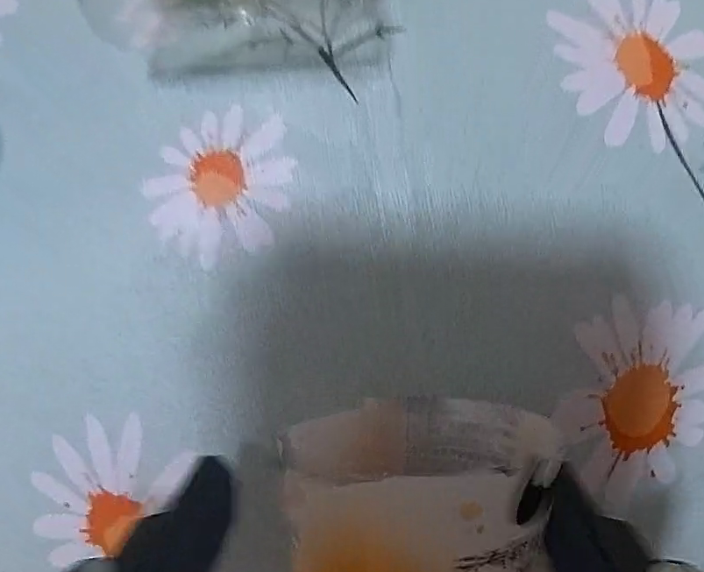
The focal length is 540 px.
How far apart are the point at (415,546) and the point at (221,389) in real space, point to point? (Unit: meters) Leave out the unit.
0.073
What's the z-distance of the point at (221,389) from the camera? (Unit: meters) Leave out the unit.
0.134
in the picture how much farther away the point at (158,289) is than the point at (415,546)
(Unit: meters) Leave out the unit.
0.058
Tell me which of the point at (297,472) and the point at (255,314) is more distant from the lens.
point at (255,314)
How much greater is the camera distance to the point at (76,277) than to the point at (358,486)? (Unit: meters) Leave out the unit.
0.054
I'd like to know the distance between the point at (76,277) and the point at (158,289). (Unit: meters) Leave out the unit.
0.025
